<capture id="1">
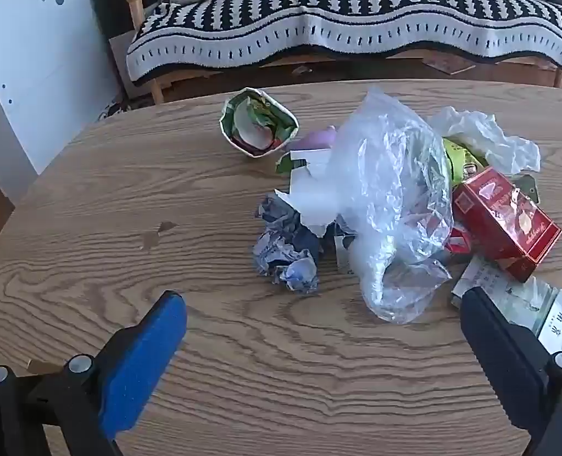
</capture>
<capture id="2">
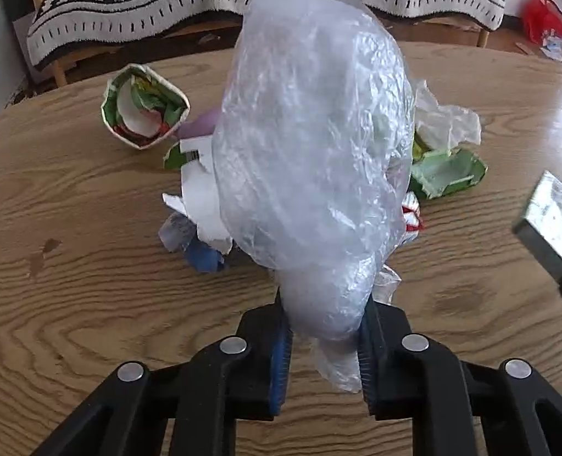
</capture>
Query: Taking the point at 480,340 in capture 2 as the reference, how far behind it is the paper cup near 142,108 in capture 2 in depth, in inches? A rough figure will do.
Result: 4 in
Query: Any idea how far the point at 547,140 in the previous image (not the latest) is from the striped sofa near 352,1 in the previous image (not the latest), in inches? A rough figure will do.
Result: 31 in
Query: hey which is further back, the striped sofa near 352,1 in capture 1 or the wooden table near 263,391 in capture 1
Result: the striped sofa
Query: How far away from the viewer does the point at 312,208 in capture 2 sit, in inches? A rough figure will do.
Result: 3 in
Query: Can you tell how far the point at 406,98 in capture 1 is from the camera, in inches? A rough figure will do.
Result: 17 in
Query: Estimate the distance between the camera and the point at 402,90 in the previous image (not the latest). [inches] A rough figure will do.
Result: 17 in
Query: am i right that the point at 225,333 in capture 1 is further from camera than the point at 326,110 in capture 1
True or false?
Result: false
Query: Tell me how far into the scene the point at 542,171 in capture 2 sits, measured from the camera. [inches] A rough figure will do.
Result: 10 in
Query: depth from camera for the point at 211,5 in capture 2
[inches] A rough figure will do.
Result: 30 in
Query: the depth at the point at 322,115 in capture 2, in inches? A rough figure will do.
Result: 3 in
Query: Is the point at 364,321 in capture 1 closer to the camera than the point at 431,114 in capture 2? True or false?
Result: true
